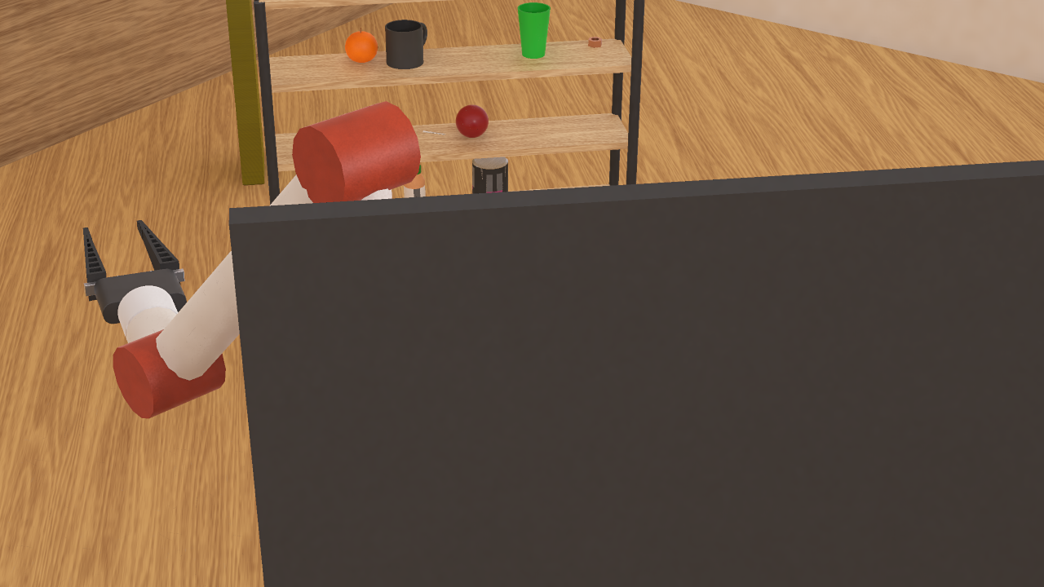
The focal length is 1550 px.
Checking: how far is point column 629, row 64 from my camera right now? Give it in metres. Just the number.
3.06

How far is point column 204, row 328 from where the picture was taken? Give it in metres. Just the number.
1.44

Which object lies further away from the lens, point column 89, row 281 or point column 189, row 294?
point column 189, row 294

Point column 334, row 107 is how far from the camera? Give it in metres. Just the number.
4.60

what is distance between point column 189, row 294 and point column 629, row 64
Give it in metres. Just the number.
1.22

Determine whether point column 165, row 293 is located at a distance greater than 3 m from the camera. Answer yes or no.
no

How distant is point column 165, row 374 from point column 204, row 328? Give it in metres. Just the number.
0.07

